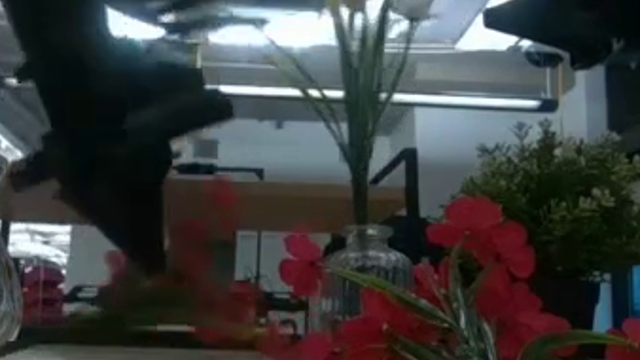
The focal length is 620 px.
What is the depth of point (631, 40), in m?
0.410
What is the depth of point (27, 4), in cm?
34.4
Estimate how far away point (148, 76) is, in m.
0.379
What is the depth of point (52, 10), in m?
0.344
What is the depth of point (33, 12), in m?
0.345
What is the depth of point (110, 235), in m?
0.397
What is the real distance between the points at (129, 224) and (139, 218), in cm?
0.8
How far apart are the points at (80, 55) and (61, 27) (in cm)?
1.8
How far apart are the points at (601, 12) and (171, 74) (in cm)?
26.7
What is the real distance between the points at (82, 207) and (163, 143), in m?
0.106
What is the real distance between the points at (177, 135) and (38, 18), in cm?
11.5
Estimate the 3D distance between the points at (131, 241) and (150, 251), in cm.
1.5
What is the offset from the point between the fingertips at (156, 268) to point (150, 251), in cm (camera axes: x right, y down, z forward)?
-0.2, -1.1, -1.2
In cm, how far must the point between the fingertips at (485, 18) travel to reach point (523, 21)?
2.5
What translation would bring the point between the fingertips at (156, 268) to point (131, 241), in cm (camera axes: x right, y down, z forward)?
-1.2, -1.7, -2.1
